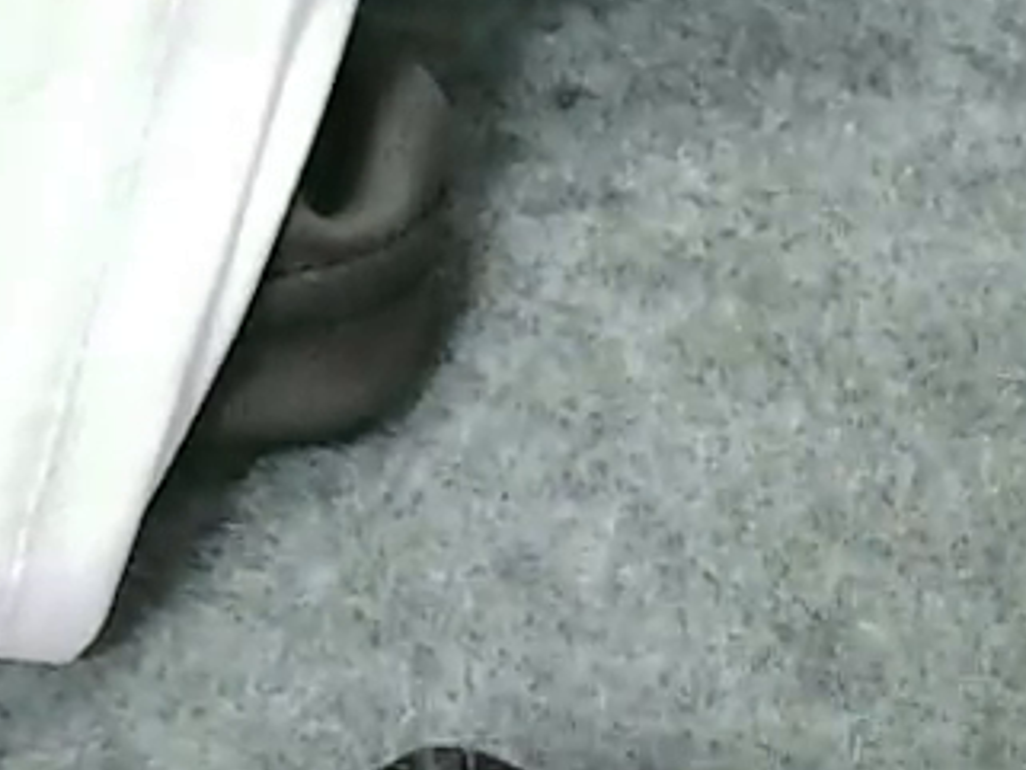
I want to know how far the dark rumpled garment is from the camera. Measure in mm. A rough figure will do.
146 millimeters
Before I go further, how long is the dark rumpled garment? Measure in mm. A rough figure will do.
41 millimeters
